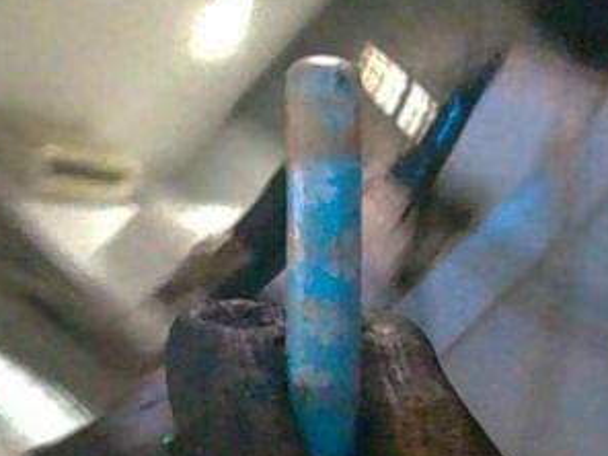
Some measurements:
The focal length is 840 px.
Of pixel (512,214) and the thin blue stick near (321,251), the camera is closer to the thin blue stick near (321,251).
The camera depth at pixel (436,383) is 8.1 centimeters.
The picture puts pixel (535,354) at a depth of 44.9 centimeters.
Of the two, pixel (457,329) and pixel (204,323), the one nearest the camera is pixel (204,323).
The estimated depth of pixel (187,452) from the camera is 6.9 centimeters.
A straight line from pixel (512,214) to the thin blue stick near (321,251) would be 37.6 centimeters long.
